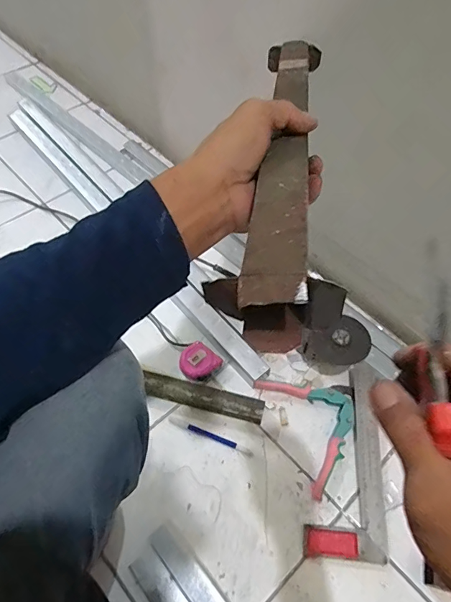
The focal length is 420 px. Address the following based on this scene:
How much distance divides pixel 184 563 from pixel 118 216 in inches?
19.99

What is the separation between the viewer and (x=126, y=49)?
1.091 meters

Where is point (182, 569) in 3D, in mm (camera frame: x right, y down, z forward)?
(-58, 364, 571)

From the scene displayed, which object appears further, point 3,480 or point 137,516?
point 137,516

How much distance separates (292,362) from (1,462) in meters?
0.568

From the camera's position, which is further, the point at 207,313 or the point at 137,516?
the point at 207,313

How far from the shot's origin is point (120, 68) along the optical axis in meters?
1.135

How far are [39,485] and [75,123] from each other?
117.5 cm

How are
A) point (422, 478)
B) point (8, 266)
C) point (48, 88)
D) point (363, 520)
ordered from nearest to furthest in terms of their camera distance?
point (422, 478)
point (8, 266)
point (363, 520)
point (48, 88)

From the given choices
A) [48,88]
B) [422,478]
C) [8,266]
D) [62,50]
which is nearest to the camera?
[422,478]

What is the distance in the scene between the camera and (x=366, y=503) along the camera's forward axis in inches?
25.58

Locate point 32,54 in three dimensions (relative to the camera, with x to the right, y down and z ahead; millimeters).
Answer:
(-640, -816, 1396)

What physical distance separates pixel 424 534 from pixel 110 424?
0.707ft

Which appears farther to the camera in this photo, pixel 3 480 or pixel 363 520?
pixel 363 520

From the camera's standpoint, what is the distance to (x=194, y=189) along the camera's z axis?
0.280 meters

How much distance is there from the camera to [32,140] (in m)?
1.135

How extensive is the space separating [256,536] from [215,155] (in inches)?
22.53

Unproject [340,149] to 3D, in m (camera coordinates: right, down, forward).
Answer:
(0.213, -0.281, 0.782)

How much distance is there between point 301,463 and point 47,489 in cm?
48.6

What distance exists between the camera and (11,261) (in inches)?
11.14

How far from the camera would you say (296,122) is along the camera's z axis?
0.320 meters

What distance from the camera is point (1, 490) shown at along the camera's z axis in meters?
0.293

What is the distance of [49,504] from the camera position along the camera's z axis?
0.985ft
